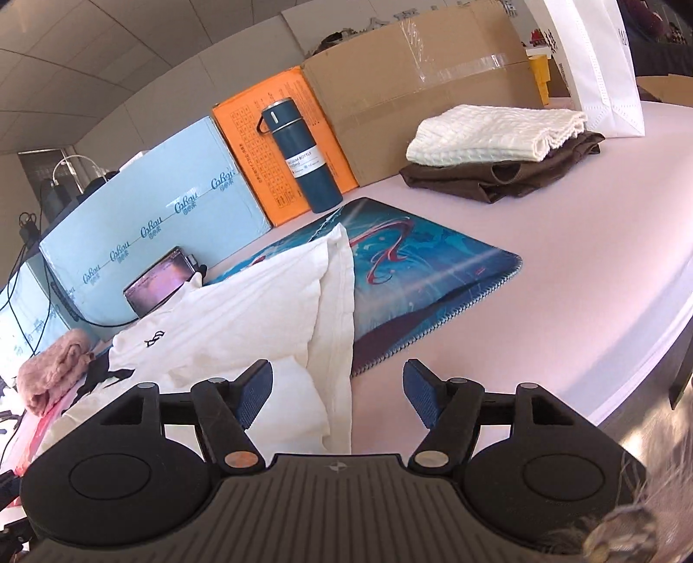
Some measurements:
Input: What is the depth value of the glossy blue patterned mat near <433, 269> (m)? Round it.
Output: 0.26 metres
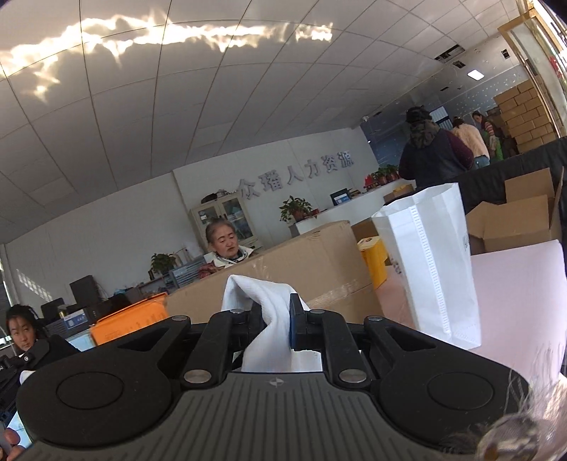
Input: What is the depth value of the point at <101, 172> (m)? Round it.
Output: 2.93 metres
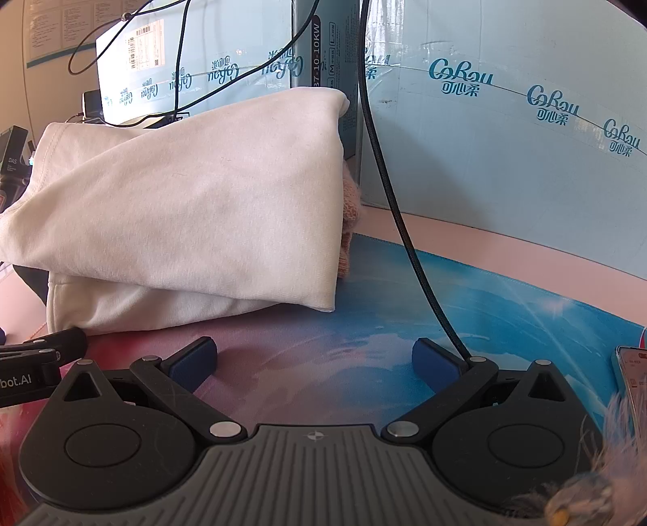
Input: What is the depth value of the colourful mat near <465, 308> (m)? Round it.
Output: 0.18 metres
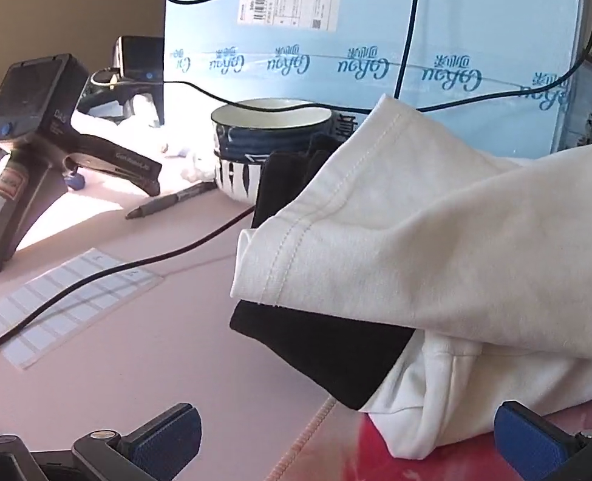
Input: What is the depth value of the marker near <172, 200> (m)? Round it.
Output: 0.43 metres
